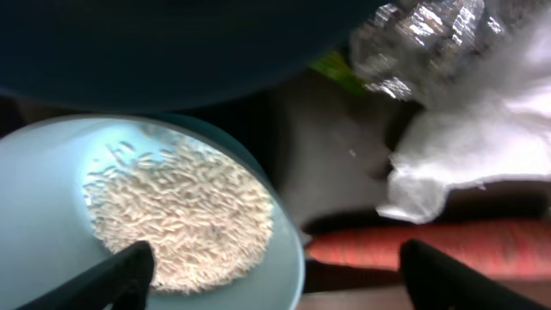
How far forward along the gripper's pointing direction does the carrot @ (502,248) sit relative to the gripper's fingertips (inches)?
1.2 in

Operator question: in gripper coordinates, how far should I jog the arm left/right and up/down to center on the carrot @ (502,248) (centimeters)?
right: 11.0 cm, down: 2.7 cm

